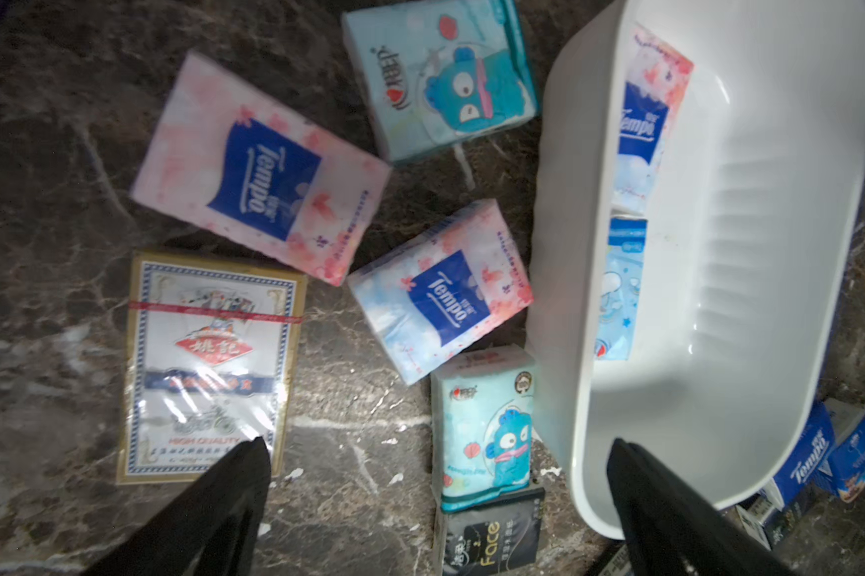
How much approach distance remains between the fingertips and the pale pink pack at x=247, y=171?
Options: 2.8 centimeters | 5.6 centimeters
5.6 centimeters
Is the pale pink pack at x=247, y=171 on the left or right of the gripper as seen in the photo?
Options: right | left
left
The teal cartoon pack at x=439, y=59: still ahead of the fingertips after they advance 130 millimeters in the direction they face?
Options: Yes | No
No
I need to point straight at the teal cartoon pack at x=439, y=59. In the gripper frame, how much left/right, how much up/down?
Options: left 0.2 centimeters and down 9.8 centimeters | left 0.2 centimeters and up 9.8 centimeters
left 0.2 centimeters and up 9.8 centimeters
